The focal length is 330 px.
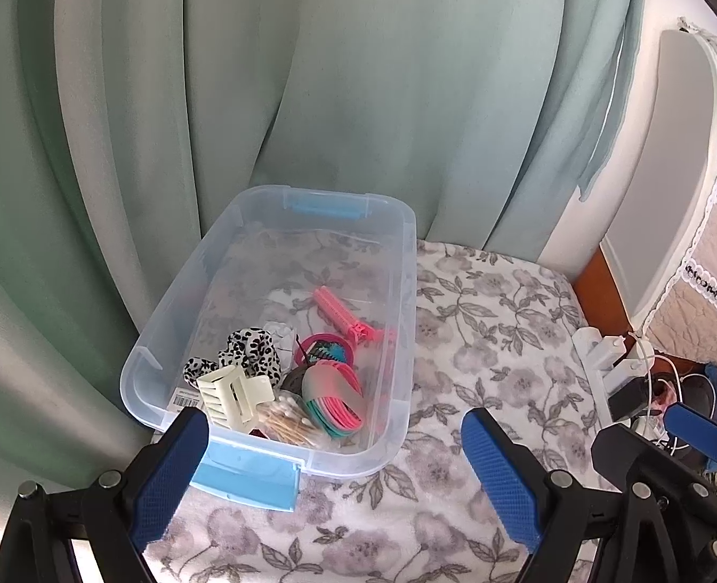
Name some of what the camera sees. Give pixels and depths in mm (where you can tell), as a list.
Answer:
- floral blanket (484, 337): 445 mm
- clear plastic bin (404, 295)
- leopard-print scrunchie (255, 353): 263 mm
- pink hair roller (343, 313): 431 mm

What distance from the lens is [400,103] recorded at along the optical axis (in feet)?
1.231

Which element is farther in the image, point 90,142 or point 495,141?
point 495,141

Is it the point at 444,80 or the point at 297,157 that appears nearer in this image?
the point at 444,80

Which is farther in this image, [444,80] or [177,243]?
[177,243]

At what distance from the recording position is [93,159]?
209 mm

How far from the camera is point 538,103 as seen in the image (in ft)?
1.081

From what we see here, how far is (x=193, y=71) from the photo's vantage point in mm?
296

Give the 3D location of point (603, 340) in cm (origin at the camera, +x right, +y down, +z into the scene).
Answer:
(35.0, 5.9, 36.5)

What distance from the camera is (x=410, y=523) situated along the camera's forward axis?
0.266 metres

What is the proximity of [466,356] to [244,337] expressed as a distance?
0.293m

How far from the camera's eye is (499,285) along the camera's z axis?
526mm

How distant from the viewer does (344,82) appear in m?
0.344

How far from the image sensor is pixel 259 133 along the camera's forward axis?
411 mm

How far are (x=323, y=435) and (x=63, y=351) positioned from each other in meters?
0.344

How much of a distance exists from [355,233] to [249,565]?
0.393 metres

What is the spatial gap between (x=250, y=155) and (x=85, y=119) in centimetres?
26.5

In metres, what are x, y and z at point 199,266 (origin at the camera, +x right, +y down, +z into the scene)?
(-0.152, -0.026, 0.288)
